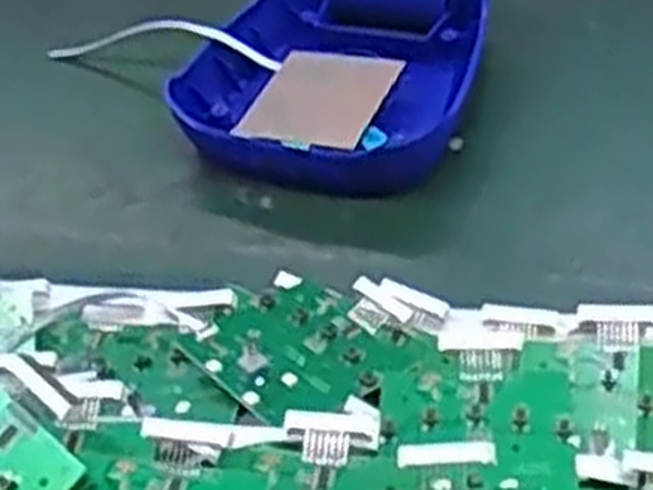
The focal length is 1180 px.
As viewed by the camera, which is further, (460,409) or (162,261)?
(162,261)

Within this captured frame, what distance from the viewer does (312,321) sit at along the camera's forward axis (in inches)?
21.24

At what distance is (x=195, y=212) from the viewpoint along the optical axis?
0.665 meters

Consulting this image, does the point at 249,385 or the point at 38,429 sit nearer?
the point at 38,429

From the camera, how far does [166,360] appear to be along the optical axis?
1.759ft

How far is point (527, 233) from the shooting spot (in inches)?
24.26

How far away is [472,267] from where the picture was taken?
1.996ft

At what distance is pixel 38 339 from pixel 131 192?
0.146 meters

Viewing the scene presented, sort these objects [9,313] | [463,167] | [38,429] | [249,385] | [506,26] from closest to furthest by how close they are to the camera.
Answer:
[38,429]
[249,385]
[9,313]
[463,167]
[506,26]

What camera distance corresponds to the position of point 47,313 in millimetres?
582

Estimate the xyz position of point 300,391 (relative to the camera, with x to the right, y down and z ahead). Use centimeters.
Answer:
(-1.1, 6.2, 50.0)

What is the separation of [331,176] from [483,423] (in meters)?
0.228

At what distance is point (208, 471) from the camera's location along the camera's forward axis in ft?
1.444

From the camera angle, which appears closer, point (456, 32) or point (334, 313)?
point (334, 313)

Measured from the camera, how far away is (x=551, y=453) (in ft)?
1.481

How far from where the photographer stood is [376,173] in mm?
647

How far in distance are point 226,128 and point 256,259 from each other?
107mm

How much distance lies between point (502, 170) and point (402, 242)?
0.073m

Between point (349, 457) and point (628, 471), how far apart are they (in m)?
0.105

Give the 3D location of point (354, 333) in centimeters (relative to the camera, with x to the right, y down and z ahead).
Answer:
(1.3, 4.0, 53.7)

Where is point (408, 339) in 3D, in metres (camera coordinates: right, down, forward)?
(0.037, 0.043, 0.536)

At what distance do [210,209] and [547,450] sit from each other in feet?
0.911

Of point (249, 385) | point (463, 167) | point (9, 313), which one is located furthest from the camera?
point (463, 167)
